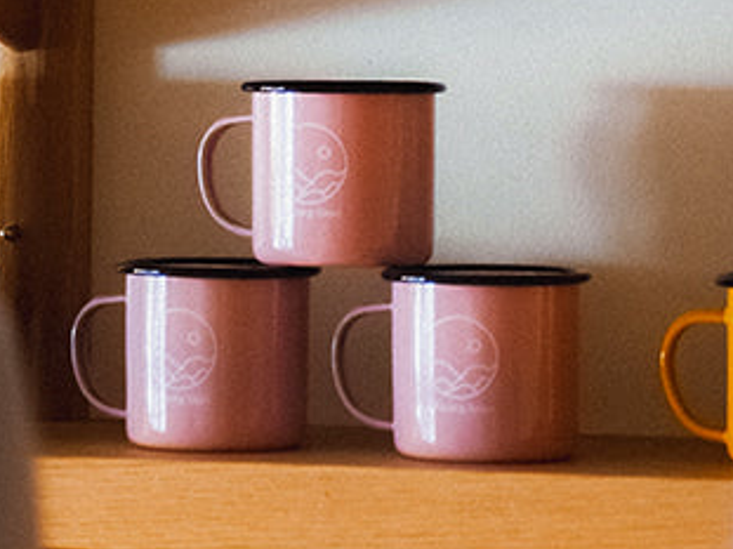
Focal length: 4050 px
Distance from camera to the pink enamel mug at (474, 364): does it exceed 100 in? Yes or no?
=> no
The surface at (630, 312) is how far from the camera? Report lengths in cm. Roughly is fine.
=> 188
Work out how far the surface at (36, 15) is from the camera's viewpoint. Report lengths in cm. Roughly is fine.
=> 191
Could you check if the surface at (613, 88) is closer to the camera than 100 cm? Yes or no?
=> no
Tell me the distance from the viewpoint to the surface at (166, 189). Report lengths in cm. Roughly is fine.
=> 194
